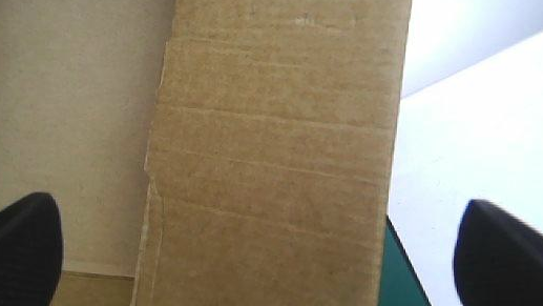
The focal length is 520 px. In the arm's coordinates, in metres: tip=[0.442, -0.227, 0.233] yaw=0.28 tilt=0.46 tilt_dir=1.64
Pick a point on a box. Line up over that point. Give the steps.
Box: pixel (46, 16)
Going straight down, the gripper lands at: (235, 196)
Error right in the image: about -0.093 m
Error up in the image: about 0.083 m
Image right, in the arm's axes = (cos(yaw), sin(yaw)) = (cos(0.28), sin(0.28)) = (0.961, 0.276)
Image up, in the arm's axes = (-sin(yaw), cos(yaw)) = (-0.276, 0.961)
Move = error right * image right + error up * image up = -0.093 * (0.961, 0.276) + 0.083 * (-0.276, 0.961) = (-0.112, 0.054) m
Target = tip + move = (0.442, -0.227) + (-0.112, 0.054) = (0.330, -0.173) m
Length of the move = sqrt((-0.112)^2 + 0.054^2) = 0.124 m
Lined up before the move (within 0.02 m)? 0.124 >= 0.02, so no
